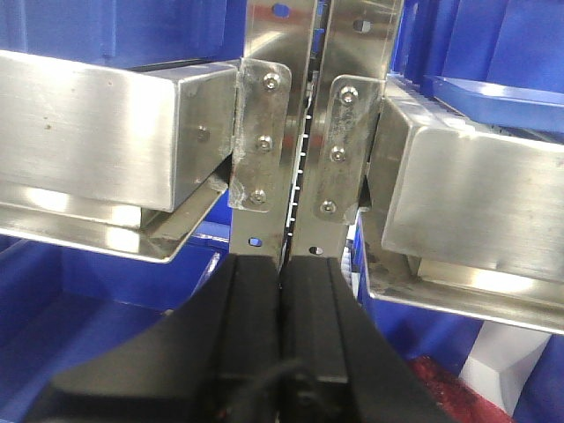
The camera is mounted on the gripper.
1. What distance separates the point at 273,300 from the camera, in centimetres? Answer in JSON.
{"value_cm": 9.1}
2. Please report the distance between the lens and the point at 464,308. Use centimetres. Answer in JSON.
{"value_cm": 24.6}
3. Depth of the point at 54,147 from the viewer, in centimetres? Answer in JSON.
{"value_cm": 21.1}
4. The point at 205,354 is how far from the camera, in centimetres? Answer in JSON.
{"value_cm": 6.8}
5. Compare the point at 351,346 with the point at 79,185: which one is closer to the camera? Answer in JSON.
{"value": "point at 351,346"}
6. The point at 375,91 is how far from the camera, in centimetres? Answer in JSON.
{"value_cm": 29.3}
